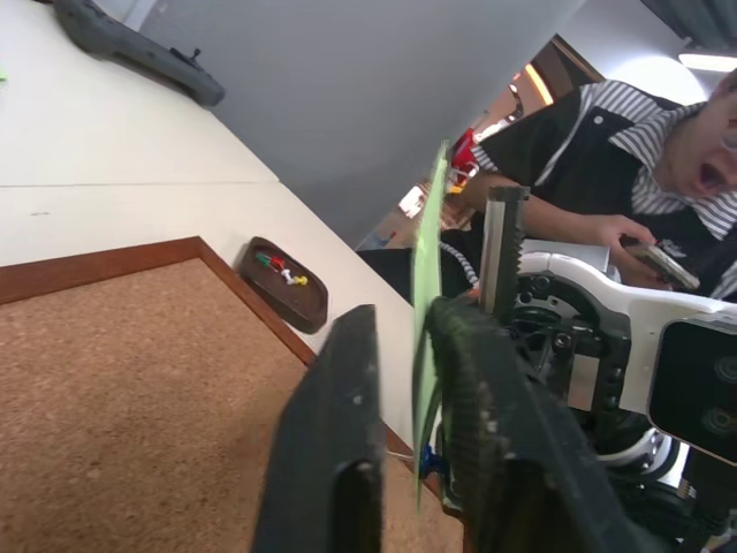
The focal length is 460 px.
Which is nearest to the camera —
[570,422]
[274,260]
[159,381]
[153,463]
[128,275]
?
[570,422]

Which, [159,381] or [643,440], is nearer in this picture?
[643,440]

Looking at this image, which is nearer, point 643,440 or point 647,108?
point 643,440

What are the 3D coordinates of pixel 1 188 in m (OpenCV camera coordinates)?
(-0.214, -0.053, 0.260)

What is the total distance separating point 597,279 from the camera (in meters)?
0.17

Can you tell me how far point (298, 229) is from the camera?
61.5cm

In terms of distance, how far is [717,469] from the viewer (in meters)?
0.16

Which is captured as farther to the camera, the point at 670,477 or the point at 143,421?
the point at 143,421

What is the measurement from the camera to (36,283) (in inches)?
8.50

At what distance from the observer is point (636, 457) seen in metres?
0.17

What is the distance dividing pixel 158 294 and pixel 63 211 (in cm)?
8.6

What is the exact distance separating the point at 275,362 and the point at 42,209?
171 millimetres

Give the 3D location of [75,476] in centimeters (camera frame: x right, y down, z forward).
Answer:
(-10.5, 7.0, 16.0)

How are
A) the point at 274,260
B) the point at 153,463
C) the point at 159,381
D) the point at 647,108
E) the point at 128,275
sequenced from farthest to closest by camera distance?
the point at 647,108, the point at 274,260, the point at 128,275, the point at 159,381, the point at 153,463

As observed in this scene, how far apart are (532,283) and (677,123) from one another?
33.00 inches

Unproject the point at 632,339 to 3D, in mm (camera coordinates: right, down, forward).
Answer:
(92, 21, 158)

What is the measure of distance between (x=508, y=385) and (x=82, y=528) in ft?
0.52

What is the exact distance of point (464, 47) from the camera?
2.787 feet

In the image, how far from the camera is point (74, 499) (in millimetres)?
154

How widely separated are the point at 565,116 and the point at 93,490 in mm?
974

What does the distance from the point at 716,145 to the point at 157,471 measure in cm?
90.1

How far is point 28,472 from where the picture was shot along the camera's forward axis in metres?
0.15

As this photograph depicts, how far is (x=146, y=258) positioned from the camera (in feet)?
0.96
